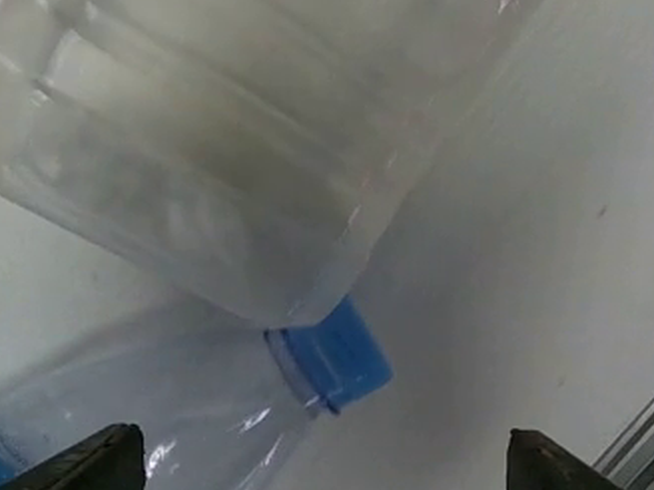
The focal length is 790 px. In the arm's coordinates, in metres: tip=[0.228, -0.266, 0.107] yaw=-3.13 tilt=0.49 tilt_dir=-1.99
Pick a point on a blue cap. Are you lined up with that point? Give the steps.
Blue cap: at (339, 359)
Going straight down, the gripper lands at: (281, 330)
Error right in the image ≈ 0.015 m
Error up in the image ≈ -0.007 m
Image right, in the arm's axes = (cos(yaw), sin(yaw)) = (cos(-3.13), sin(-3.13)) = (-1.000, -0.012)
Image up, in the arm's axes = (-sin(yaw), cos(yaw)) = (0.012, -1.000)
Move = error right × image right + error up × image up = 0.015 × (-1.000, -0.012) + (-0.007) × (0.012, -1.000) = (-0.015, 0.007) m
Target = tip + move = (0.228, -0.266) + (-0.015, 0.007) = (0.213, -0.259) m
Distance to move = √((-0.015)² + 0.007²) = 0.017 m
Lined up (within 0.02 m)? 0.017 < 0.02, so yes
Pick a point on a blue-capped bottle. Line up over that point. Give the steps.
Blue-capped bottle: at (226, 399)
Going straight down, the gripper lands at: (281, 330)
Error right in the image ≈ -0.013 m
Error up in the image ≈ -0.038 m
Image right, in the arm's axes = (cos(yaw), sin(yaw)) = (cos(-3.13), sin(-3.13)) = (-1.000, -0.012)
Image up, in the arm's axes = (-sin(yaw), cos(yaw)) = (0.012, -1.000)
Move = error right × image right + error up × image up = -0.013 × (-1.000, -0.012) + (-0.038) × (0.012, -1.000) = (0.013, 0.038) m
Target = tip + move = (0.228, -0.266) + (0.013, 0.038) = (0.241, -0.228) m
Distance to move = √(0.013² + 0.038²) = 0.040 m
Lined up to begin with (within 0.02 m)? 0.040 ≥ 0.02, so no
